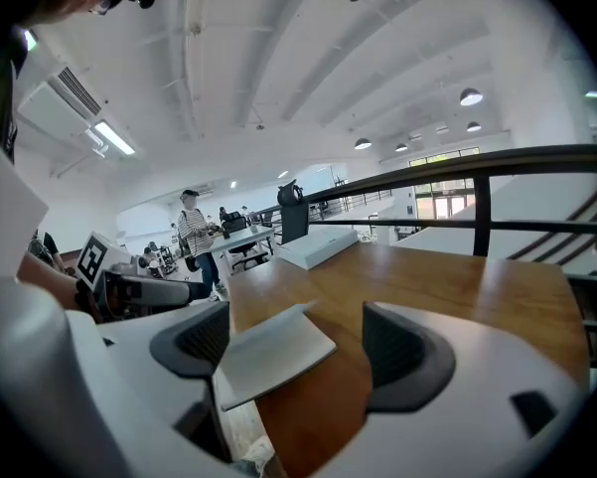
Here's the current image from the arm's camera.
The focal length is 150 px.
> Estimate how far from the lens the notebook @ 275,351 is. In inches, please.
9.3
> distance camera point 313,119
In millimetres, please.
4126
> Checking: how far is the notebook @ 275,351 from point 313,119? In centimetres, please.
572.3
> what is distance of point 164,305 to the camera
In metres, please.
0.120
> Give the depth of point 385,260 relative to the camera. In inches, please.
18.0
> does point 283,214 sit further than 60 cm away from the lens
Yes
